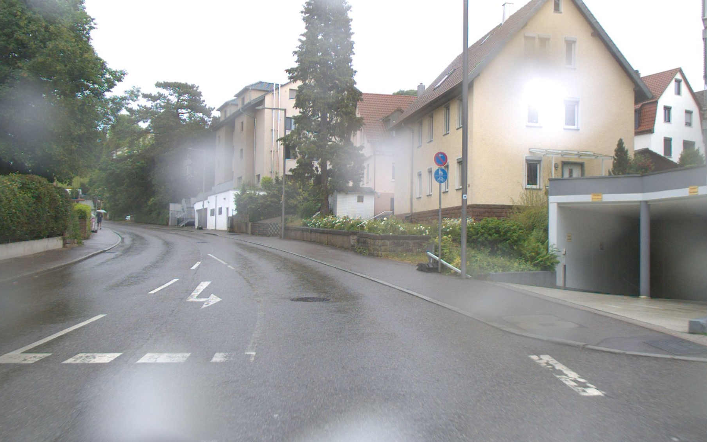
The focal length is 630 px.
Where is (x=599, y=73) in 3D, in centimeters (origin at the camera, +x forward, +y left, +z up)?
(3126, -1216, 693)

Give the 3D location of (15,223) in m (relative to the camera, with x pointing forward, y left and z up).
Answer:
(19.17, 10.20, -0.07)

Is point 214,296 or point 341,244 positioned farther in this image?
point 341,244

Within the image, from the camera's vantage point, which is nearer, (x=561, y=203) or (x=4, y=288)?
(x=4, y=288)

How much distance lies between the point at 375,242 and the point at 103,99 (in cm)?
1712

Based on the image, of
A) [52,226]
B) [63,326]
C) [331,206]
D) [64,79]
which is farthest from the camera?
[331,206]

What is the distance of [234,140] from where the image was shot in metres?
74.8

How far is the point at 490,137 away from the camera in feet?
98.2

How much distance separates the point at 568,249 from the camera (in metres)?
19.2

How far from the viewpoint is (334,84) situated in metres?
42.8

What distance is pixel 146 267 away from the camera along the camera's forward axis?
20707mm

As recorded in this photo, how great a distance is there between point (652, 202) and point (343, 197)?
24659 millimetres

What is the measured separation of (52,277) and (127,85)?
17.9m

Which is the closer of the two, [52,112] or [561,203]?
[561,203]

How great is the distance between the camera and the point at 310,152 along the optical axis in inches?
1545

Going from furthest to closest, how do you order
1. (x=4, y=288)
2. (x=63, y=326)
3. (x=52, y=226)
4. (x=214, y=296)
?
(x=52, y=226) > (x=4, y=288) > (x=214, y=296) > (x=63, y=326)

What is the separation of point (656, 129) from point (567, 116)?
113 feet

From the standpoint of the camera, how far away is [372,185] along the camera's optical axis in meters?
48.8

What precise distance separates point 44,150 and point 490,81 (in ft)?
64.3

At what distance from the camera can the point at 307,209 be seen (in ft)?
137

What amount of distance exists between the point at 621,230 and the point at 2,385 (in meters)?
21.9

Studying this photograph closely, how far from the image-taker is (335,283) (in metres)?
16.1

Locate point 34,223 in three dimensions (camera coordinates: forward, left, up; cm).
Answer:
(2127, 1068, -8)
